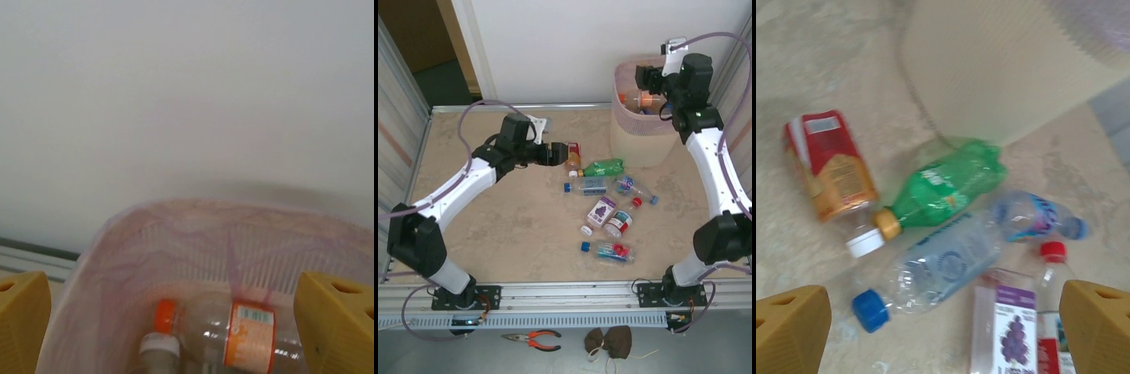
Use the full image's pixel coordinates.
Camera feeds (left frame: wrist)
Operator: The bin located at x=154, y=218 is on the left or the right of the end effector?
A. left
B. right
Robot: A. left
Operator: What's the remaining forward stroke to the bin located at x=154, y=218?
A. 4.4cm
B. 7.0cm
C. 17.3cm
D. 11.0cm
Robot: C. 17.3cm
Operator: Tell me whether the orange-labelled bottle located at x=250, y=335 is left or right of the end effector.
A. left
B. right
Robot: B. right
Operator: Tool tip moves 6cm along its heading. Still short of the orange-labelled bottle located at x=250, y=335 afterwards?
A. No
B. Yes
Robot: B. Yes
